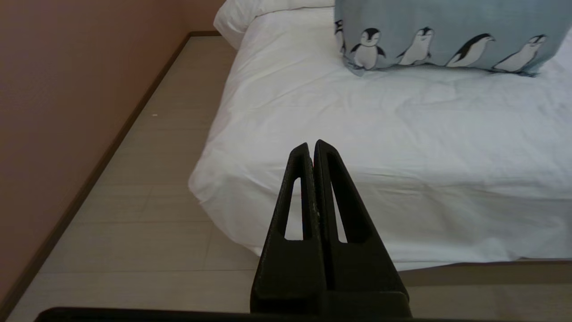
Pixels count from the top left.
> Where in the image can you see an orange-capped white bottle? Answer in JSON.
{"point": null}
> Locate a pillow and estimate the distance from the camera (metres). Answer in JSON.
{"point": [447, 26], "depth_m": 0.620}
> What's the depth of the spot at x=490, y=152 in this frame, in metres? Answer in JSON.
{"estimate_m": 0.526}
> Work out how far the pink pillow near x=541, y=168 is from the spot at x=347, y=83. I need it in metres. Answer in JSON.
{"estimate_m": null}
